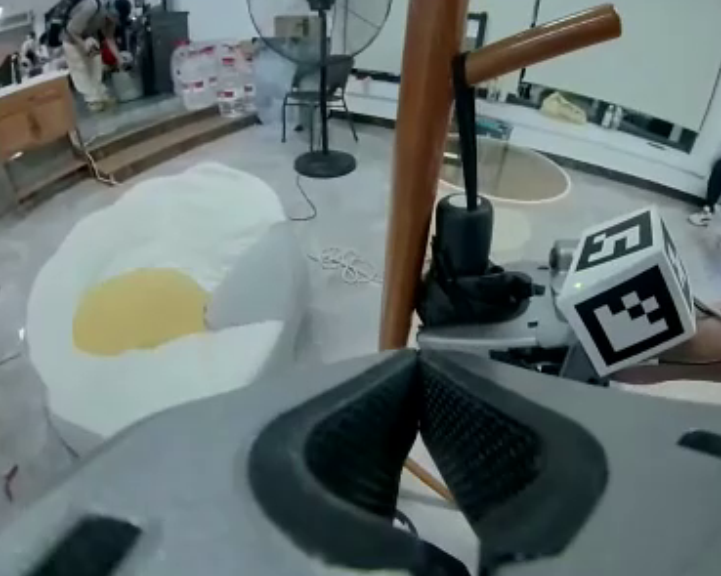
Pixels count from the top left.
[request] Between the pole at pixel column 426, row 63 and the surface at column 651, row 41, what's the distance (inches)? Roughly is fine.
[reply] 114 inches or so.
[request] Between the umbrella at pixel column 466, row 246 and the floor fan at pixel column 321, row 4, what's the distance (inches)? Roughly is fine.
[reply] 67 inches or so.
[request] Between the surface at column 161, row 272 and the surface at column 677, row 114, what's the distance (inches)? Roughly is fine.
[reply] 139 inches or so.
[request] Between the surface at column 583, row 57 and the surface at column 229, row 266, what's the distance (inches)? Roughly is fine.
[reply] 109 inches or so.
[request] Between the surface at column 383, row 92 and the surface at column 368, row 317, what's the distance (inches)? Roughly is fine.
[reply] 89 inches or so.
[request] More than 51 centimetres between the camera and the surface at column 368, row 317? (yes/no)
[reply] Yes
